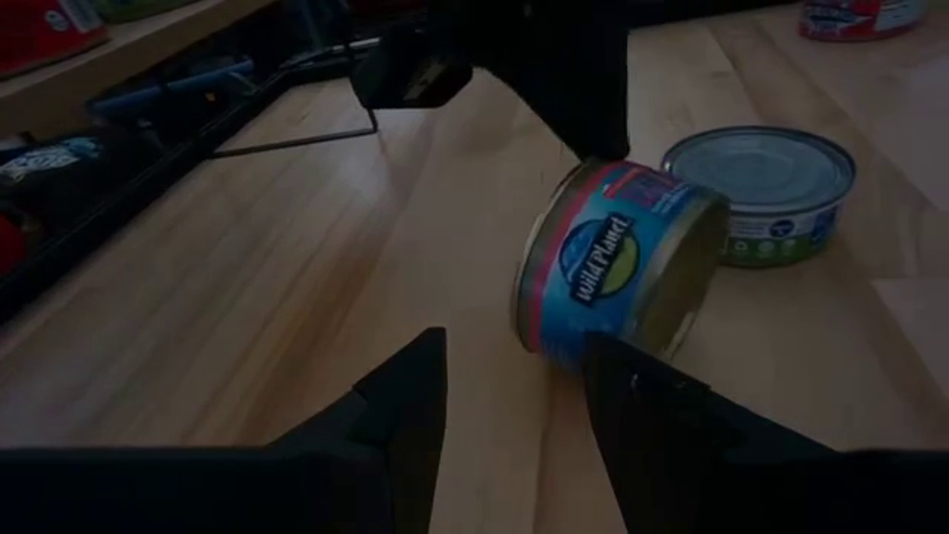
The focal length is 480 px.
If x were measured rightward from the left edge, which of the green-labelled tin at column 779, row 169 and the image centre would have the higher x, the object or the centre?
The object.
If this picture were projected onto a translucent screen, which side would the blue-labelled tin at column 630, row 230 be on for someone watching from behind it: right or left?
Left.
